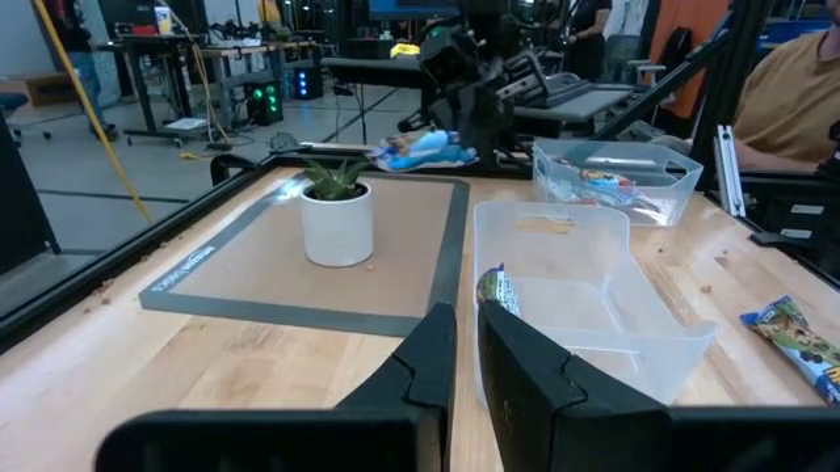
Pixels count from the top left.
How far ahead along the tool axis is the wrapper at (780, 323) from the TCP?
Roughly 20.4 centimetres
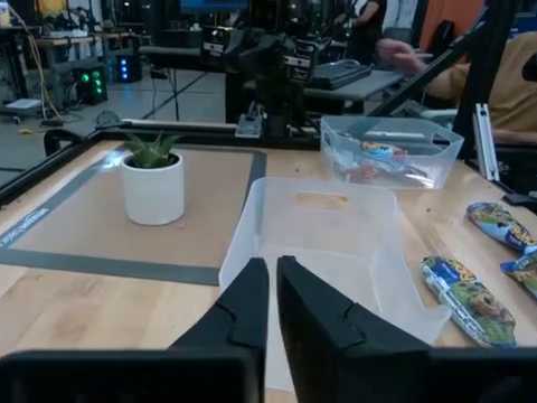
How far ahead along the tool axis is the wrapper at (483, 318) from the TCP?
Roughly 14.1 centimetres
